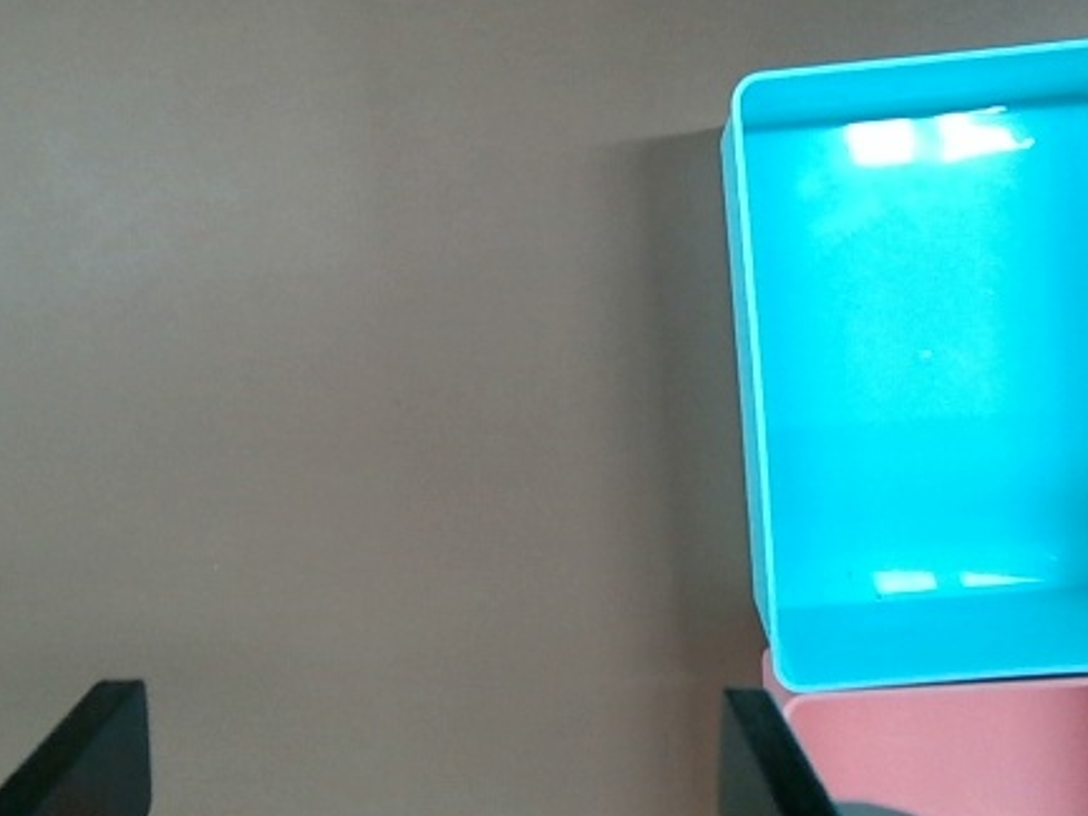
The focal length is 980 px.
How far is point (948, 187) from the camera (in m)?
0.570
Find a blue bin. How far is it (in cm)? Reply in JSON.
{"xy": [986, 238], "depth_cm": 57.2}
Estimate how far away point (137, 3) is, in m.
0.589
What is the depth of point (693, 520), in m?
0.594
